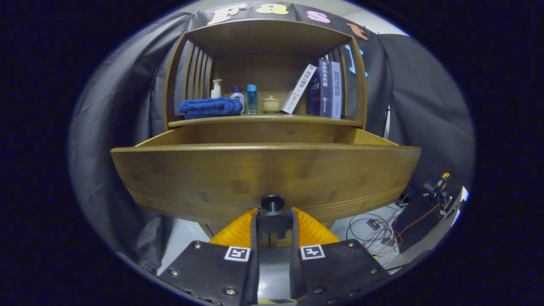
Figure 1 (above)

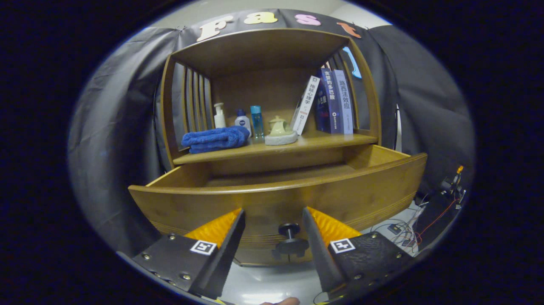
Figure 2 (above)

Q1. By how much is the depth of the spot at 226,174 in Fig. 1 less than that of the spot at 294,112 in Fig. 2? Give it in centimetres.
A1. 44.8 centimeters

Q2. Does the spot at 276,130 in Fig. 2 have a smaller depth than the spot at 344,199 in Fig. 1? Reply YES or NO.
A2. NO

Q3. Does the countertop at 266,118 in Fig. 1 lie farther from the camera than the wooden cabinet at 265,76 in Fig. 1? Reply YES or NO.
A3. NO

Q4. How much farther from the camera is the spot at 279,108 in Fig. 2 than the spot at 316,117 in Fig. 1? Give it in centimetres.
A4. 26.6 centimeters

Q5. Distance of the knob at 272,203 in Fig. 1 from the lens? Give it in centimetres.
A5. About 14.8 centimeters

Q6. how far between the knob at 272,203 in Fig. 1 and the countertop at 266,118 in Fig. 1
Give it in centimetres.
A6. About 23.2 centimeters

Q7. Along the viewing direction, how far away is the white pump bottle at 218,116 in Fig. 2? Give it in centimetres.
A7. About 51.6 centimeters

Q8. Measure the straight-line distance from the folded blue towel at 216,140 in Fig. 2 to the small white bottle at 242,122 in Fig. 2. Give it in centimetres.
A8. About 24.6 centimeters

